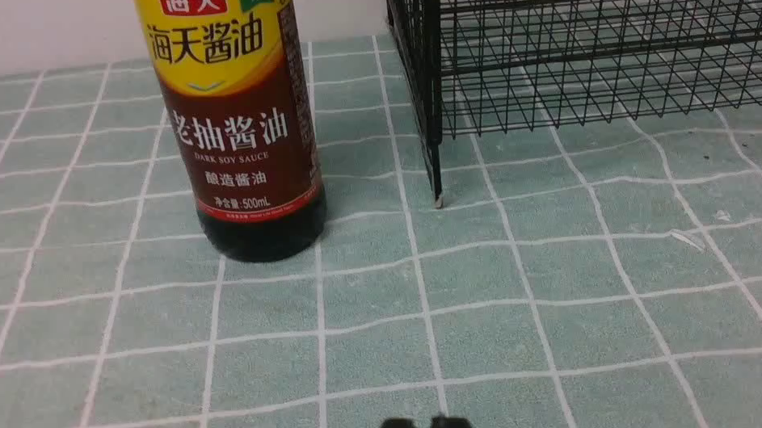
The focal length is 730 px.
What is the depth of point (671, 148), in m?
0.411
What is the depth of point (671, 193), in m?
0.379
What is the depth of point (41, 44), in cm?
51.1
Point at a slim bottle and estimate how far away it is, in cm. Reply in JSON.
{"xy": [240, 128], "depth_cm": 29.9}
